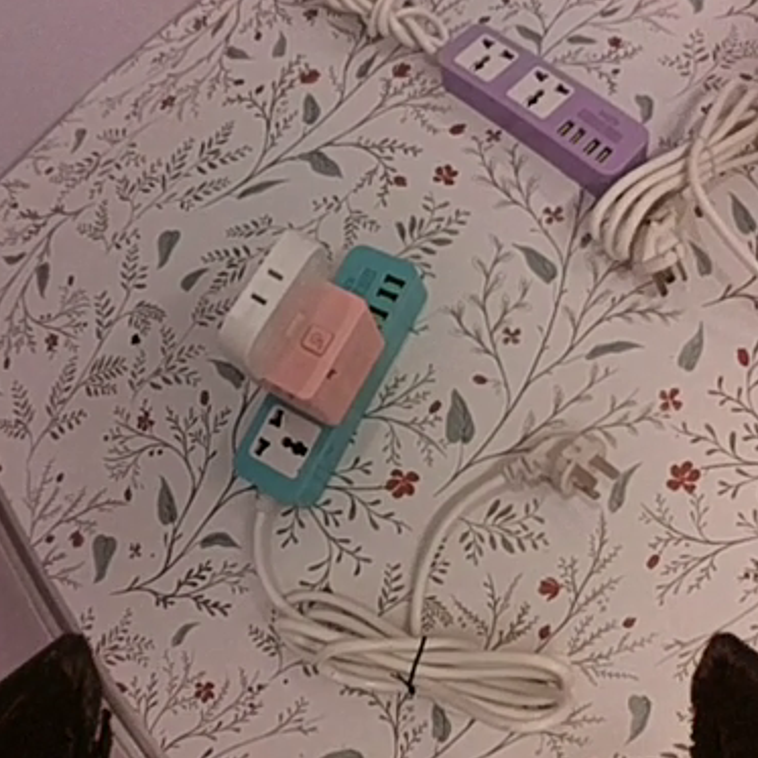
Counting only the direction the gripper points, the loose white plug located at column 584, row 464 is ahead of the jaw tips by 9.2 in.
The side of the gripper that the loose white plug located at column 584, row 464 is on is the right.
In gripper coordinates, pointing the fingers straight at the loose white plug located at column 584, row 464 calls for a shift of 4.0 in to the right and 5.1 in down.
